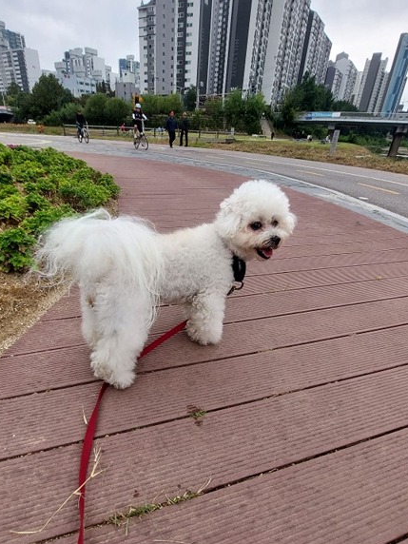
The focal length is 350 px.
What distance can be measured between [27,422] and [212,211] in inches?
169

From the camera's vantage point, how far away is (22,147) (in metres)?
7.44

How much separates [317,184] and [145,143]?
9.31 metres

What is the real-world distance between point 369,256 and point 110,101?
187ft

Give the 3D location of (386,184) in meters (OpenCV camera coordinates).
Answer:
(4.75, -2.23, 9.62)

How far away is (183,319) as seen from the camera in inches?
103

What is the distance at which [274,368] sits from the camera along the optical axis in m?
2.02

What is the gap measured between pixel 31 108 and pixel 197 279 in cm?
6922

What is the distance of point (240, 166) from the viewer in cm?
1130

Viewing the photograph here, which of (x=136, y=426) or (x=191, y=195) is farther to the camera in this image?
(x=191, y=195)

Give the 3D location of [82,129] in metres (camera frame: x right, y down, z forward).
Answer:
(-6.38, -7.34, 18.79)

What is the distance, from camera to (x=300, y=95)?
62451 mm

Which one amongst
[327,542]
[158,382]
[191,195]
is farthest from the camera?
[191,195]

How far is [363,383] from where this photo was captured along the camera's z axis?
6.32ft

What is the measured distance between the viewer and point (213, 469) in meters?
1.38

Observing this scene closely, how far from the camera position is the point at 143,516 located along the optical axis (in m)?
1.18

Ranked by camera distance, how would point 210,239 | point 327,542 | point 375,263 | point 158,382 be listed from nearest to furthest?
point 327,542, point 158,382, point 210,239, point 375,263

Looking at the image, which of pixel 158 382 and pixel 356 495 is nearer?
pixel 356 495

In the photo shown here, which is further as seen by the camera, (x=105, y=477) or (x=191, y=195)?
(x=191, y=195)

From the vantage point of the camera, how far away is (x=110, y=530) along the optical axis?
3.72ft

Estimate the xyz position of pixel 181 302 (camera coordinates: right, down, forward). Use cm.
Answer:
(-15, 21, 230)

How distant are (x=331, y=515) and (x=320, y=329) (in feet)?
4.39

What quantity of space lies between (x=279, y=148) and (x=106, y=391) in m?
21.1
